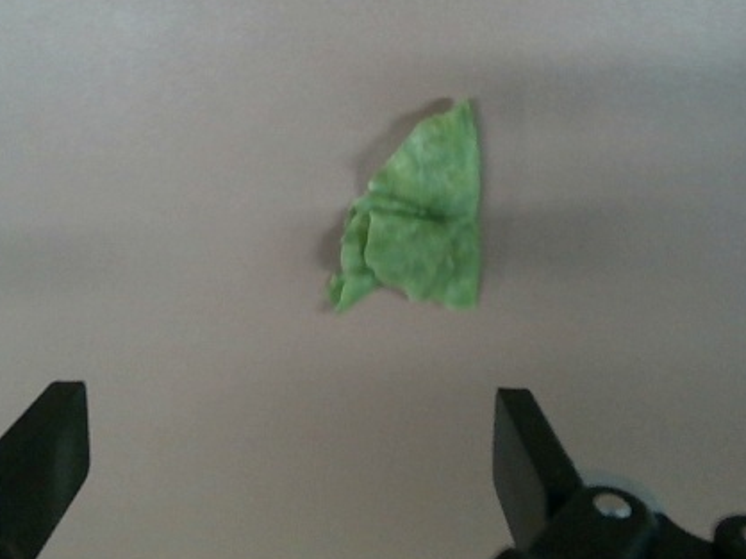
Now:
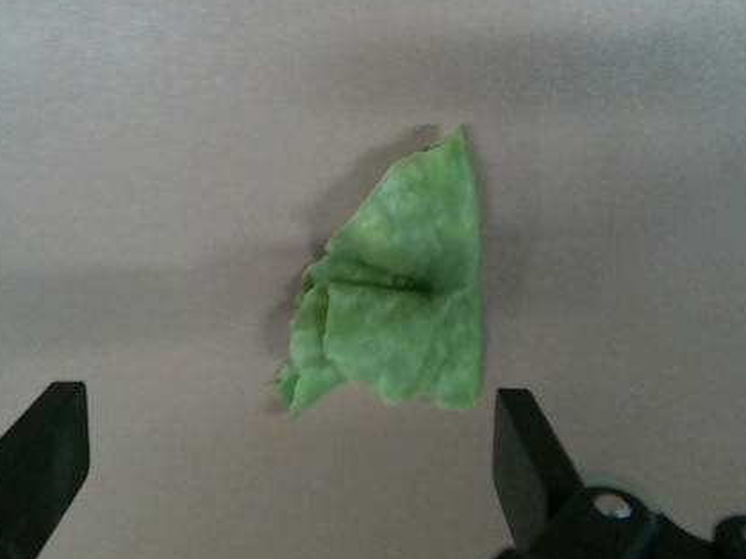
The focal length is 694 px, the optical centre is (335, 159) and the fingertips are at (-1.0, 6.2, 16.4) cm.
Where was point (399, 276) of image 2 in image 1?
[421, 207]
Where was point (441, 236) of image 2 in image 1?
[452, 177]
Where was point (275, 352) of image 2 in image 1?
[327, 265]
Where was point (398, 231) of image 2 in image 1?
[421, 172]
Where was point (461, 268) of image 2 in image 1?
[466, 201]
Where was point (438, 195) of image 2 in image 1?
[450, 147]
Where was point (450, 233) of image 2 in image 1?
[459, 175]
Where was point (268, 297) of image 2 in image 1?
[322, 224]
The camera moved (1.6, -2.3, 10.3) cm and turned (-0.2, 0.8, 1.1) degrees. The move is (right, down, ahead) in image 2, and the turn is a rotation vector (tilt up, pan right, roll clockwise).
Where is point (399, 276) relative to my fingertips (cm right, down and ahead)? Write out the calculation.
In image 1: (421, 207)
Lens distortion: small
With the camera's turn undone = (421, 207) rotated by (0.2, -0.8, -1.1) degrees = (412, 203)
Shift in y = 203 - 276 = -73 px
Pixels from centre = 203 - 159 = 44 px
Depth = (focal length * move down - pixels from centre * move ahead) / shift = (694 * (-2.3) - 44 * 10.3) / (-73) = (-1596.2 - 453.2) / (-73) = -2049.4 / (-73) = 28.1 cm
Right of the camera = (x - centre x) * depth / focal length = (399 - 335) * 28.1 / 694 = 2.6 cm
Down from the camera = (y - centre y) * depth / focal length = (276 - 159) * 28.1 / 694 = 4.7 cm
Offset = (right, down, depth) - fingertips = (2.6, 4.7, 28.1) - (-1.0, 6.2, 16.4) = (3.6, -1.5, 11.7) cm
Would closing now pinch that exact spot? no
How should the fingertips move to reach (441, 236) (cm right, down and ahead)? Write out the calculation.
In image 1: (452, 177)
Lens distortion: small
With the camera's turn undone = (452, 177) rotated by (0.2, -0.8, -1.1) degrees = (442, 172)
Shift in y = 172 - 236 = -64 px
Pixels from centre = 172 - 159 = 13 px
Depth = (focal length * move down - pixels from centre * move ahead) / shift = (694 * (-2.3) - 13 * 10.3) / (-64) = (-1596.2 - 133.9) / (-64) = -1730.1 / (-64) = 27.0 cm
Right of the camera = (x - centre x) * depth / focal length = (441 - 335) * 27.0 / 694 = 4.1 cm
Down from the camera = (y - centre y) * depth / focal length = (236 - 159) * 27.0 / 694 = 3.0 cm
Offset = (right, down, depth) - fingertips = (4.1, 3.0, 27.0) - (-1.0, 6.2, 16.4) = (5.1, -3.2, 10.6) cm
Would closing now pinch that exact spot? no
